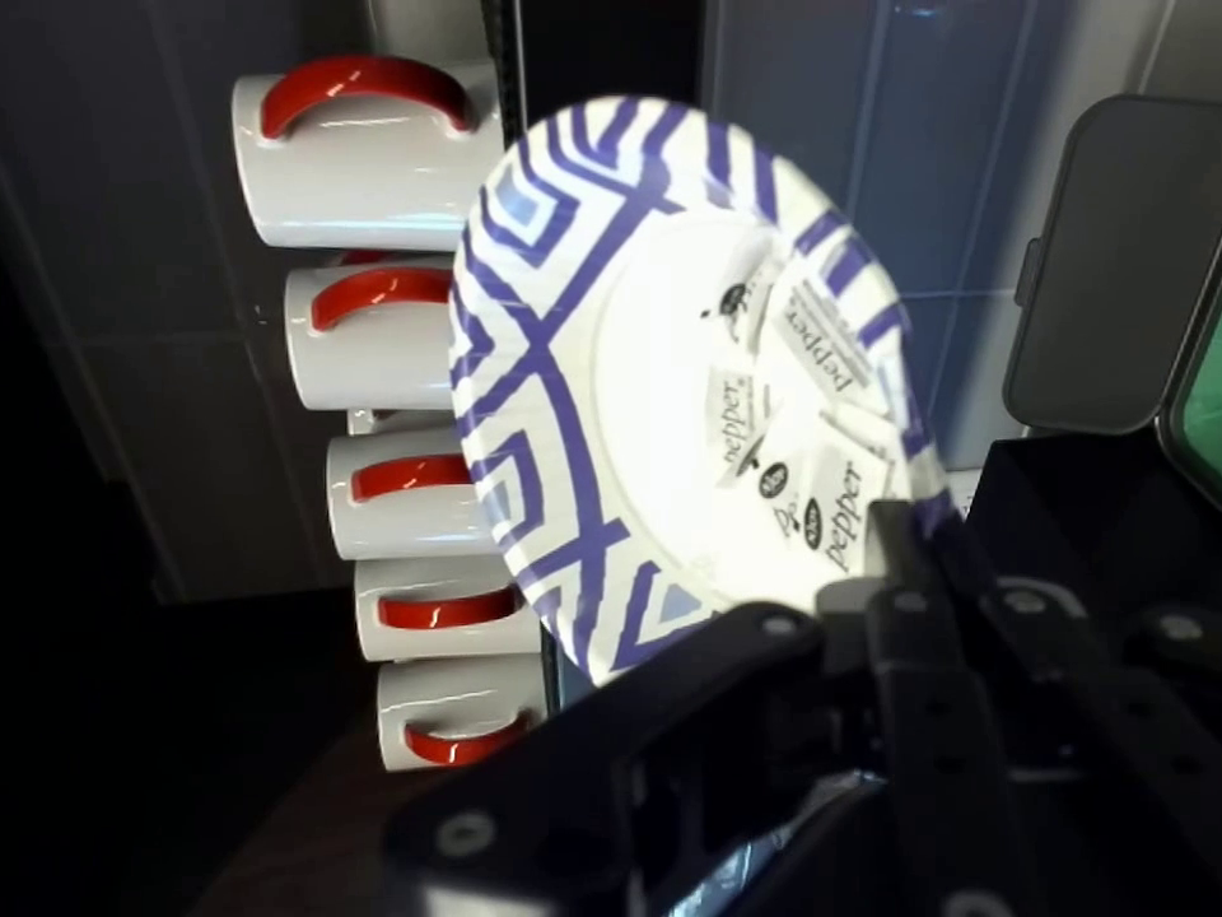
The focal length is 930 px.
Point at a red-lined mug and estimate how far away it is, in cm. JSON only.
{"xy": [367, 131], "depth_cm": 39.2}
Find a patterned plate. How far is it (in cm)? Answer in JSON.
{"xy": [633, 201], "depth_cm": 18.9}
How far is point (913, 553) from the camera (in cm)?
14.5
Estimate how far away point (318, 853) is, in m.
0.66
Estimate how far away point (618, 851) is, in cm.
8.6
